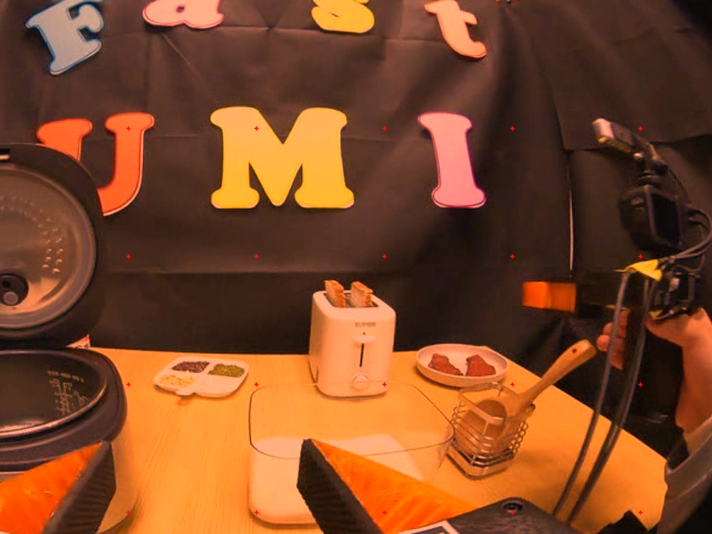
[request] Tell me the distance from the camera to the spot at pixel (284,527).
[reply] 11.3 inches
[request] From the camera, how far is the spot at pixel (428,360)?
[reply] 31.0 inches
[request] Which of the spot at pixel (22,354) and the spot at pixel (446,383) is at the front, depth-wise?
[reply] the spot at pixel (22,354)
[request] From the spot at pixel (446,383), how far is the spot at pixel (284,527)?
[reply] 17.6 inches
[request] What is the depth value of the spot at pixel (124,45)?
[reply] 29.1 inches
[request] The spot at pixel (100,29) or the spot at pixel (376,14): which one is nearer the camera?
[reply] the spot at pixel (100,29)
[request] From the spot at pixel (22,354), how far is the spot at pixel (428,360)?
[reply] 28.1 inches
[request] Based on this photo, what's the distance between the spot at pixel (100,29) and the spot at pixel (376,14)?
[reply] 30.9 inches
